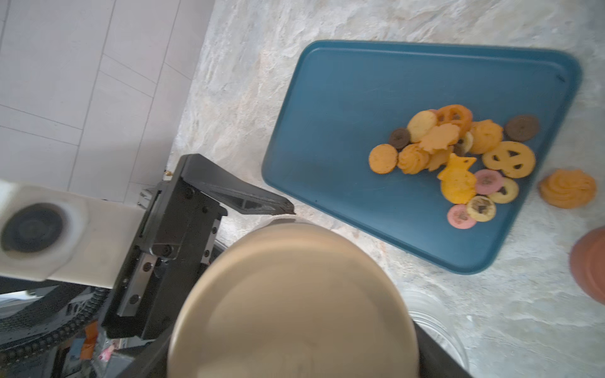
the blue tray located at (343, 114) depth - 37 centimeters
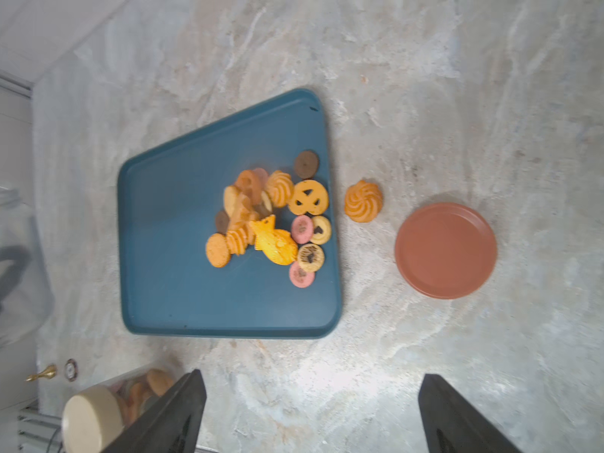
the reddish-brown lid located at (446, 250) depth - 22 centimeters
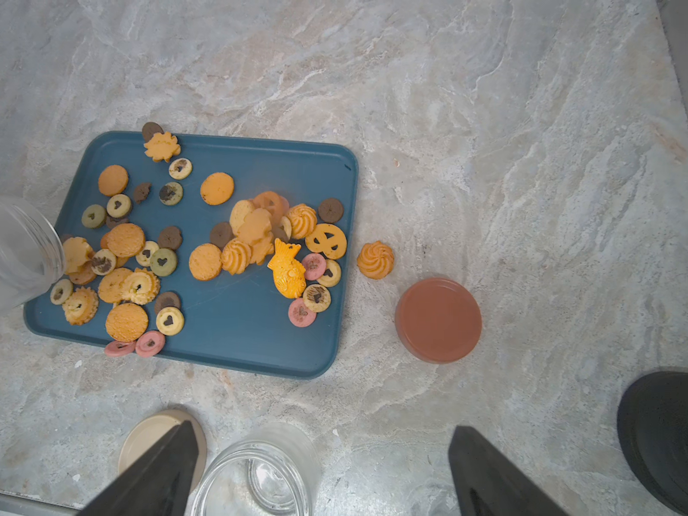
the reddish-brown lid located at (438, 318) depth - 30 centimeters
